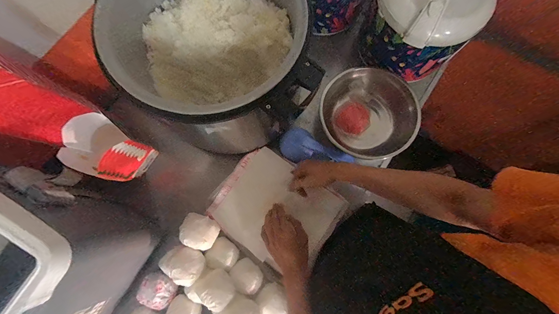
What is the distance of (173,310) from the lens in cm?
56.8

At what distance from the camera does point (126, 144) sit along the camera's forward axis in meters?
0.515

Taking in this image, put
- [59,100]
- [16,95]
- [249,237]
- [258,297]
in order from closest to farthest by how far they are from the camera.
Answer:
[16,95], [59,100], [258,297], [249,237]

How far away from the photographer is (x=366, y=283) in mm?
474

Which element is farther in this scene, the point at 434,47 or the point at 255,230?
the point at 255,230

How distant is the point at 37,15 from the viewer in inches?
18.44

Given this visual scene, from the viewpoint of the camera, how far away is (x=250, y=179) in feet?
2.130

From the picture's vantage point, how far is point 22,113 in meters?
0.409

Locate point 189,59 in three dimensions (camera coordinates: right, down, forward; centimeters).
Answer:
(-19.6, -21.1, 52.2)

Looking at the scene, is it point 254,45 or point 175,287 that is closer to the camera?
point 254,45

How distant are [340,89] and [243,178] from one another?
0.365 meters

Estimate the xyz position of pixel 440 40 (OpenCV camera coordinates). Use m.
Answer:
(0.334, -0.243, 0.500)

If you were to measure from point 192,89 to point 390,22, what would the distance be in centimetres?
46.3

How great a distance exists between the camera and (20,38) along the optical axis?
46.7 cm

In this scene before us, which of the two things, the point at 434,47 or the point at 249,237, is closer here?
the point at 434,47

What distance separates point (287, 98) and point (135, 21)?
0.344 m

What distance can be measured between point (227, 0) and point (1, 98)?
41.8 cm

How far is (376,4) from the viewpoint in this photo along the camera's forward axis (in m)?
0.523

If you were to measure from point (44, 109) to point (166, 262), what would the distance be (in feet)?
1.281

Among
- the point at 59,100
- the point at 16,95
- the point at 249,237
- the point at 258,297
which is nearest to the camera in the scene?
the point at 16,95

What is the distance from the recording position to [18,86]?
389 mm

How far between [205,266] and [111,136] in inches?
15.07

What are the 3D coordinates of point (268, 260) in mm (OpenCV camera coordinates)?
(-28, 260, 600)
